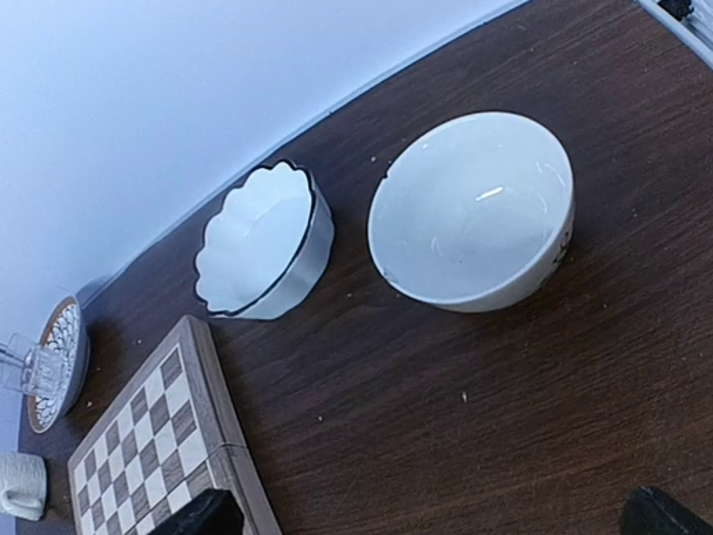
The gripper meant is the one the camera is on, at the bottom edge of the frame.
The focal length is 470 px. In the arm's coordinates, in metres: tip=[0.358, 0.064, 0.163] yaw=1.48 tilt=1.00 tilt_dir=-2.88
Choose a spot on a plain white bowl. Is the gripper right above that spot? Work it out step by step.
Plain white bowl: pixel (470, 217)
Where the gripper would land: (572, 506)
Gap right in the image ≈ -0.037 m
Gap up in the image ≈ 0.170 m
Image right, in the arm's axes = (cos(yaw), sin(yaw)) = (cos(1.48), sin(1.48)) = (0.091, 0.996)
Image up, in the arm's axes = (-sin(yaw), cos(yaw)) = (-0.996, 0.091)
Move = gap right · image right + gap up · image up = -0.037 · (0.091, 0.996) + 0.170 · (-0.996, 0.091) = (-0.173, -0.021) m
Target = tip + move = (0.358, 0.064) + (-0.173, -0.021) = (0.185, 0.043) m
Length of the move = √((-0.173)² + (-0.021)²) = 0.174 m
Lined up (within 0.02 m)? 0.174 ≥ 0.02, so no
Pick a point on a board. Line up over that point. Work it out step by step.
Board: pixel (167, 443)
Where the gripper would land: (572, 506)
Gap right in the image ≈ -0.315 m
Gap up in the image ≈ 0.043 m
Image right, in the arm's axes = (cos(yaw), sin(yaw)) = (cos(1.48), sin(1.48)) = (0.091, 0.996)
Image up, in the arm's axes = (-sin(yaw), cos(yaw)) = (-0.996, 0.091)
Move = gap right · image right + gap up · image up = -0.315 · (0.091, 0.996) + 0.043 · (-0.996, 0.091) = (-0.071, -0.310) m
Target = tip + move = (0.358, 0.064) + (-0.071, -0.310) = (0.287, -0.246) m
Length of the move = √((-0.071)² + (-0.310)²) = 0.318 m
Lined up before moving (within 0.02 m)? 0.318 ≥ 0.02, so no
